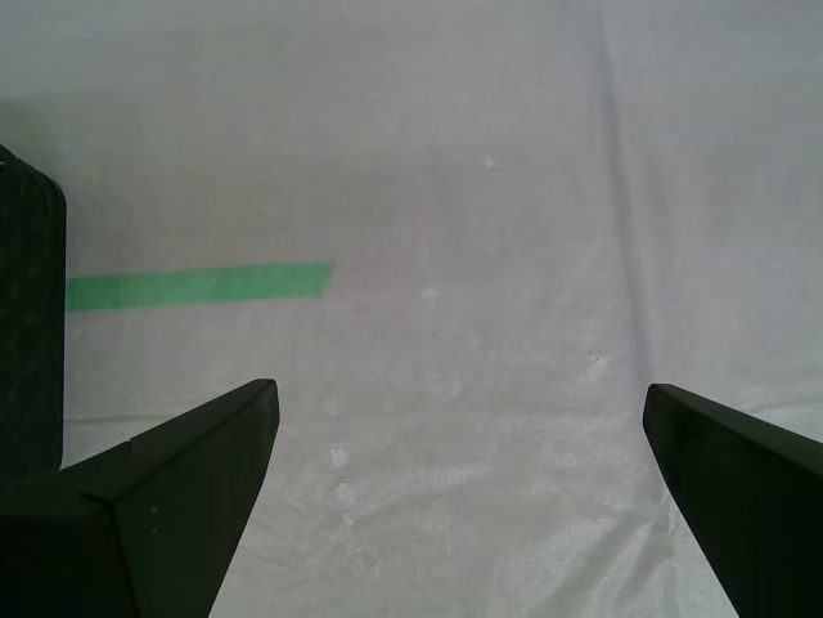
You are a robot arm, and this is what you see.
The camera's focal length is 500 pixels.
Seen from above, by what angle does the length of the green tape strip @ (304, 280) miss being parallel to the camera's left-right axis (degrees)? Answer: 3
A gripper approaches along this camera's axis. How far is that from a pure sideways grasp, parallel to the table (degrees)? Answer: 81
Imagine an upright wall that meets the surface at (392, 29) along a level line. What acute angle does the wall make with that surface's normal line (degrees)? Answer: 0
